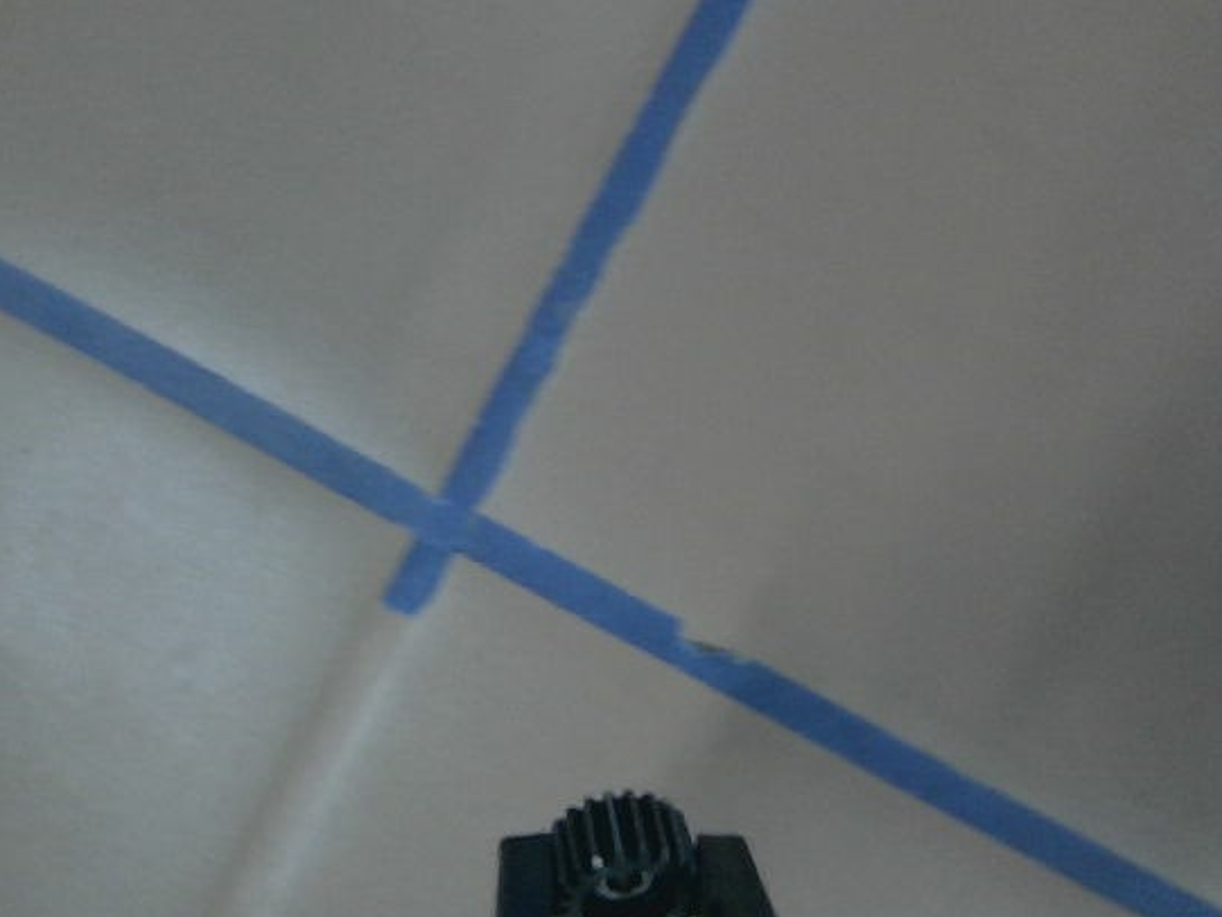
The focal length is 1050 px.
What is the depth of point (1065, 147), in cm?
22.5
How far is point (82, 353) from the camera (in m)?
0.226
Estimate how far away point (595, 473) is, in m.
0.227
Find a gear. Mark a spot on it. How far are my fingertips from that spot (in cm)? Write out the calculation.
Where the fingertips would meet: at (621, 902), depth ~ 16.0 cm
Gear: at (622, 845), depth ~ 14.7 cm
Ahead = object depth - fingertip depth = 14.7 - 16.0 = -1.3 cm
Right of the fingertips ~ -0.1 cm
Down from the fingertips ~ -1.3 cm
Straight-line distance = sqrt(ahead**2 + right**2 + down**2) = sqrt((-1.3)**2 + (-0.1)**2 + (-1.3)**2) = 1.8 cm
